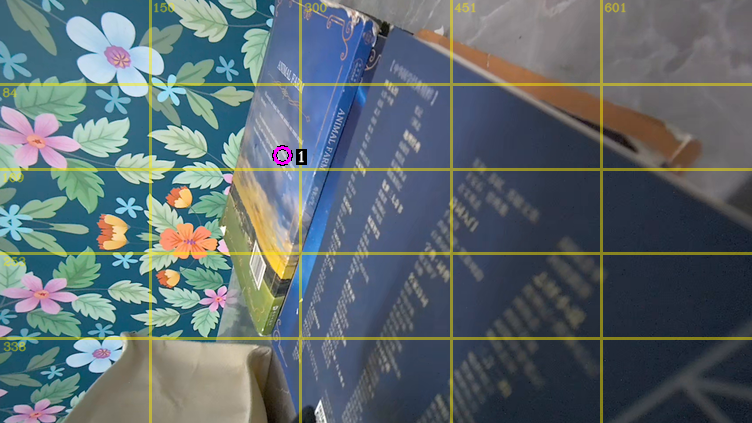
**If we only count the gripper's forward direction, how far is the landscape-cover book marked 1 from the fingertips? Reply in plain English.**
Looks like 13.6 centimetres.

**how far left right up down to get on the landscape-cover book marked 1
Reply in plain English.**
I'd say 8.1 centimetres to the left and 5.4 centimetres up.

